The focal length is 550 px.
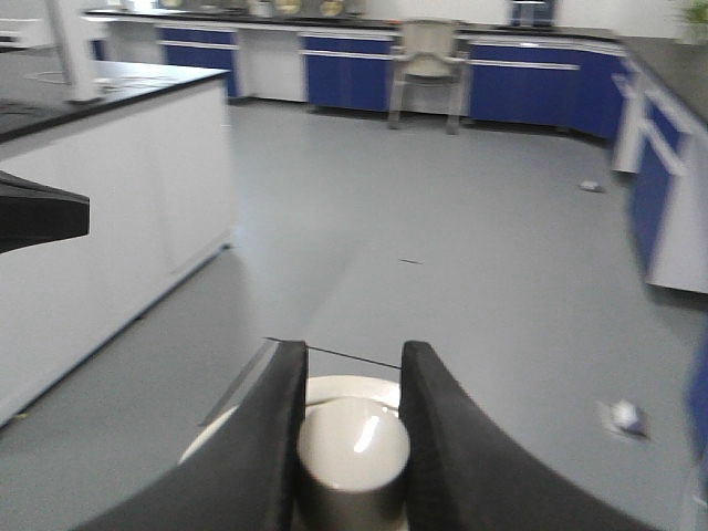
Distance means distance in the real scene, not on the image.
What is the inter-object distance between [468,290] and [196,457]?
2185 millimetres

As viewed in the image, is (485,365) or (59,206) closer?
(59,206)

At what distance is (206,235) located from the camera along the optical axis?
228.5 cm

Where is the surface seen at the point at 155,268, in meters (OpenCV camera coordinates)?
(-0.693, 0.074, 1.988)

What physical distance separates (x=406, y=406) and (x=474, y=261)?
7.808 ft

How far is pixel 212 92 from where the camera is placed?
217.8 cm

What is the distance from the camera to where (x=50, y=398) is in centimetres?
161.2

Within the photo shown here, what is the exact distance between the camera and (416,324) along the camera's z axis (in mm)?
1970

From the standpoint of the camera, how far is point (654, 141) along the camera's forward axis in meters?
2.33

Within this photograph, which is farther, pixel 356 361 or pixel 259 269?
pixel 259 269

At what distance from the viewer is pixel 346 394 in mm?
154

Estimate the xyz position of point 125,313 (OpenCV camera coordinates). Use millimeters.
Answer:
(-752, 223, 1872)

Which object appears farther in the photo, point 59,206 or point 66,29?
point 66,29

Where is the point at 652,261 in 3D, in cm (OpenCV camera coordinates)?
(117.3, 5.4, 213.2)

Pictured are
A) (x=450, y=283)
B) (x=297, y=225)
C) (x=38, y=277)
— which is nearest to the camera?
(x=38, y=277)

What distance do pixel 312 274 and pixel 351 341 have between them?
1.642ft

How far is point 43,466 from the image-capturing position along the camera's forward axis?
4.567 feet

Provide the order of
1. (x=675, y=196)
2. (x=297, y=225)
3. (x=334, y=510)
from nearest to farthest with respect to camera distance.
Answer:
(x=334, y=510) → (x=675, y=196) → (x=297, y=225)

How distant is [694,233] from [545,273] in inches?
22.07

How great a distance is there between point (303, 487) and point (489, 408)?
1613 mm

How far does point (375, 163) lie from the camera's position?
3.75 m

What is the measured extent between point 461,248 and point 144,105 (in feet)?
4.86

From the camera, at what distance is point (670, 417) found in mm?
1579
